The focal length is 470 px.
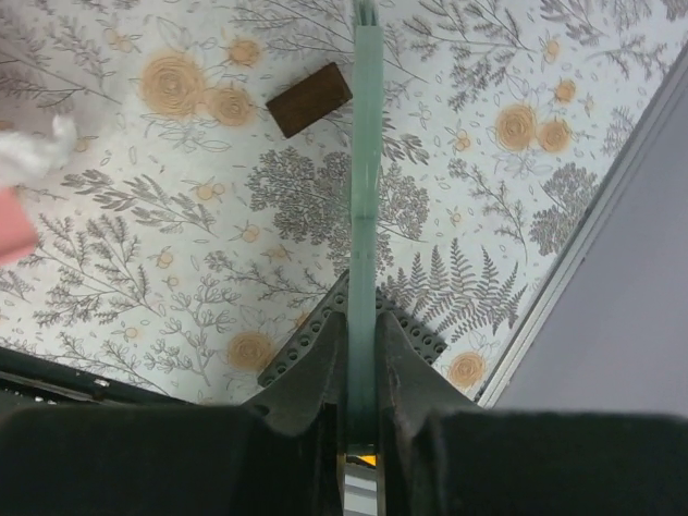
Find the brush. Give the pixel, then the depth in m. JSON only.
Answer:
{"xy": [365, 192], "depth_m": 0.126}

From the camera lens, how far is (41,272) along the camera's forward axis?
35.8 centimetres

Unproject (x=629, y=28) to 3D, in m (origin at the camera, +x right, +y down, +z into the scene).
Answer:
(0.252, -0.202, 0.402)

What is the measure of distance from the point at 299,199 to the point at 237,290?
0.09 m

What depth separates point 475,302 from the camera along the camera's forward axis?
450 mm

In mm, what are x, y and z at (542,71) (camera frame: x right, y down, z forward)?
(171, -160, 396)

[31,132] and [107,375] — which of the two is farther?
[107,375]

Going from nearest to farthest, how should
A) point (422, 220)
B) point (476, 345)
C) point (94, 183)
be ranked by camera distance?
point (94, 183), point (422, 220), point (476, 345)

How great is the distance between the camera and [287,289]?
1.325 feet

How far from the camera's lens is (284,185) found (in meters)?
0.38

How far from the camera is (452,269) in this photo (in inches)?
17.06

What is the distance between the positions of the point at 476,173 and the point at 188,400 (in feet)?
1.05

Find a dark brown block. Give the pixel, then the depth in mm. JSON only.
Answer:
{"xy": [309, 99], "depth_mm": 349}

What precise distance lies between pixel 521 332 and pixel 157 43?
41.4cm

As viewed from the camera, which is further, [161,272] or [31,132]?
[161,272]

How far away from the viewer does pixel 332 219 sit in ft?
1.29

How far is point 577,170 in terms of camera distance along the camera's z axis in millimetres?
432

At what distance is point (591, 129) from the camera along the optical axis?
42.2 cm

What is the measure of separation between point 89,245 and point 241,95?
15.9 centimetres
